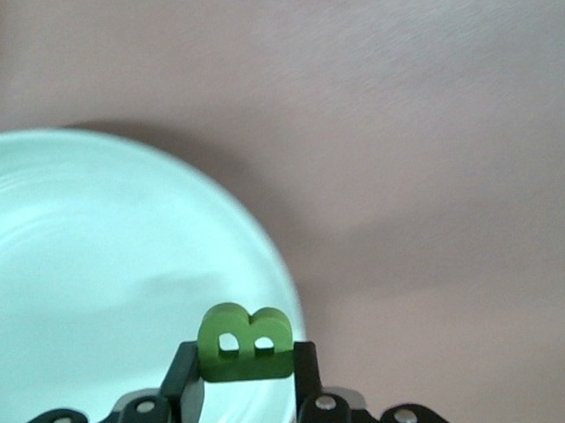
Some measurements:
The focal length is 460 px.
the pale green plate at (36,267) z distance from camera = 0.205 m.
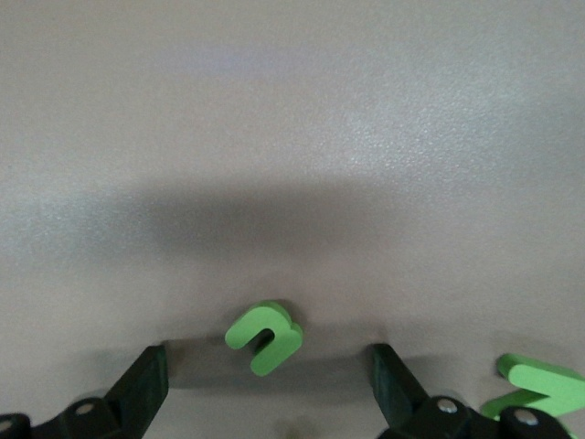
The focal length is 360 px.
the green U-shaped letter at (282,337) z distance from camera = 0.134 m.
